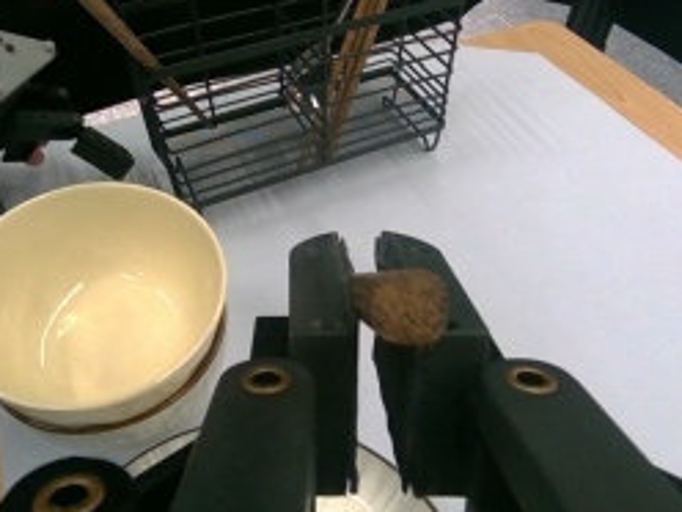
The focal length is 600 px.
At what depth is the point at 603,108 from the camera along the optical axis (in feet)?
1.68

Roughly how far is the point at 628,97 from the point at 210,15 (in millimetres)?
881

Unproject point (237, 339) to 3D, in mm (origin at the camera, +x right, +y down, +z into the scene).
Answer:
(-62, 50, 353)

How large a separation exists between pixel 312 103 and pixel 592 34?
51.19 inches

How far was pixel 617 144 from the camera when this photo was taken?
1.579 ft

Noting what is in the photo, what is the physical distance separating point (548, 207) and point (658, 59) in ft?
5.22

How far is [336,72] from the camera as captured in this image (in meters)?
0.41

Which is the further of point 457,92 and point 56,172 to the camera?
point 457,92

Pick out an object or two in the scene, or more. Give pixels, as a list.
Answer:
- basket (303, 56)

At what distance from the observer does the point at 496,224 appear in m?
0.42

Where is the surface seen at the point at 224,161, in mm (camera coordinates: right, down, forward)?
(-90, -73, 455)

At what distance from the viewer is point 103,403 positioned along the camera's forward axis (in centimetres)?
22.9

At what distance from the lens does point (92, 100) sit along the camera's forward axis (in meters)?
1.19

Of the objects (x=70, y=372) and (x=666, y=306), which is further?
(x=666, y=306)

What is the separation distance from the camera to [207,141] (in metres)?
0.46

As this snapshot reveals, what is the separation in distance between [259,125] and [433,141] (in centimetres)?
13.7

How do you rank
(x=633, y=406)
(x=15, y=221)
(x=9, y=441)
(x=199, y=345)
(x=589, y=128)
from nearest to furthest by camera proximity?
(x=199, y=345), (x=15, y=221), (x=9, y=441), (x=633, y=406), (x=589, y=128)

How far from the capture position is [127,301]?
31.4 centimetres
